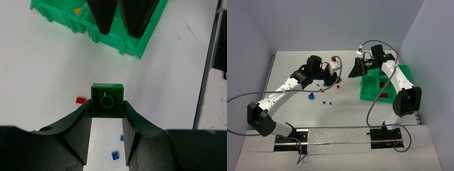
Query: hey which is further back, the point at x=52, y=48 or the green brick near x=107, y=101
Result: The point at x=52, y=48
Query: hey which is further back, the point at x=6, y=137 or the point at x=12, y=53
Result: The point at x=12, y=53
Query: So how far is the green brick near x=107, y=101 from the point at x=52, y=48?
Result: 0.352 m
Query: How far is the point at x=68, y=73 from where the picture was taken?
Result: 0.400 m
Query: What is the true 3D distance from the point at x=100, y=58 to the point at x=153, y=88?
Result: 0.174 m
